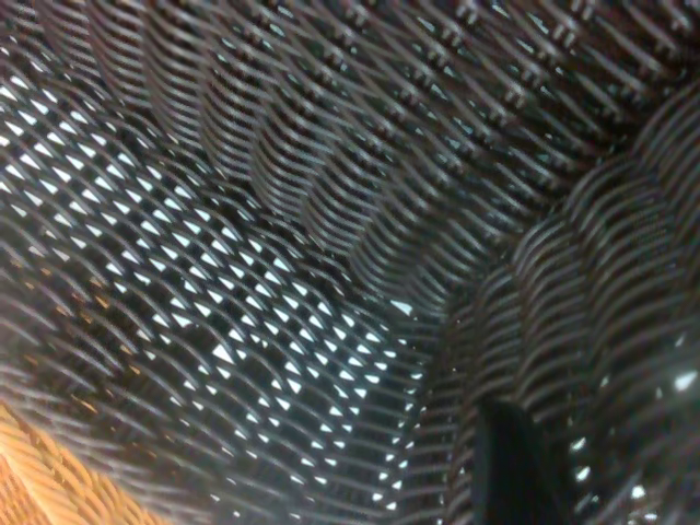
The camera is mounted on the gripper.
Depth to the spot at pixel [524, 454], please. Measure in inches.

4.0

